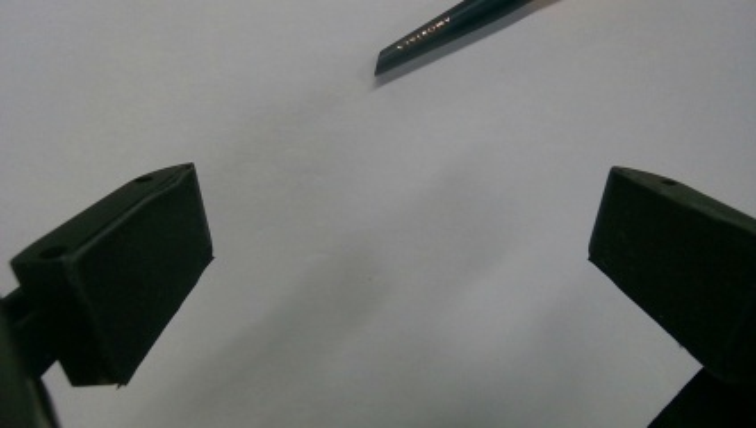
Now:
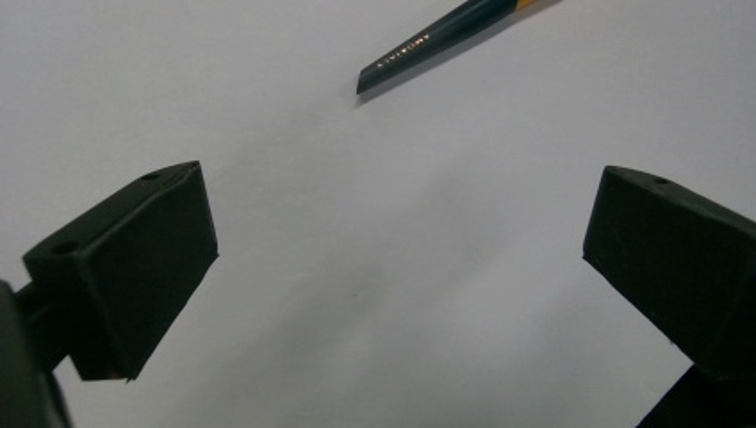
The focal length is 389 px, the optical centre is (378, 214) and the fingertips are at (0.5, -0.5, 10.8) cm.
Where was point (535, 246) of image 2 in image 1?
[544, 242]
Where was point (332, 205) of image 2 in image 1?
[346, 189]
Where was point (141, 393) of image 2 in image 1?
[132, 392]
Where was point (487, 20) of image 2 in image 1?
[510, 6]
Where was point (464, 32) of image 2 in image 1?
[485, 17]
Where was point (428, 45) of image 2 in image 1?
[449, 28]
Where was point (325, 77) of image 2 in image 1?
[342, 57]
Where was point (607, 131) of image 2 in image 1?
[619, 125]
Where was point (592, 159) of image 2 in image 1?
[604, 154]
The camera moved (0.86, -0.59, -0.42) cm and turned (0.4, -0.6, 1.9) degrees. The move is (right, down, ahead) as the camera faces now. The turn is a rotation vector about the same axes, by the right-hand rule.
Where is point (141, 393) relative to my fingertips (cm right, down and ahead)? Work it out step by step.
Same point in image 1: (132, 392)
Lens distortion: small
With the camera's turn undone = (132, 392) rotated by (-0.4, 0.6, -1.9) degrees = (143, 402)
Parallax in y = 402 - 393 = 9 px, too small to triangulate
Depth ≈ 14.1 cm
Right of the camera ≈ -8.7 cm
Down from the camera ≈ 6.6 cm
Offset = (right, down, depth) - fingertips = (-8.7, 6.6, 14.1) - (0.5, -0.5, 10.8) = (-9.2, 7.1, 3.3) cm
Between the fingers? no
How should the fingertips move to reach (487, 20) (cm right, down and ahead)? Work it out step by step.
Same point in image 1: (510, 6)
Lens distortion: small
With the camera's turn undone = (510, 6) rotated by (-0.4, 0.6, -1.9) degrees = (507, 4)
Parallax in x = 507 - 487 = 20 px
Pixels from centre = 507 - 378 = 129 px
Depth = (focal length * move right - pixels from centre * move ahead) / parallax = (389 * 0.86 - 129 * (-0.42)) / 20 = (334.54 - (-54.18)) / 20 = 388.72 / 20 = 19.4 cm
Right of the camera = (x - centre x) * depth / focal length = (487 - 378) * 19.4 / 389 = 5.4 cm
Down from the camera = (y - centre y) * depth / focal length = (20 - 214) * 19.4 / 389 = -9.7 cm
Offset = (right, down, depth) - fingertips = (5.4, -9.7, 19.4) - (0.5, -0.5, 10.8) = (4.9, -9.2, 8.6) cm
Between the fingers? no
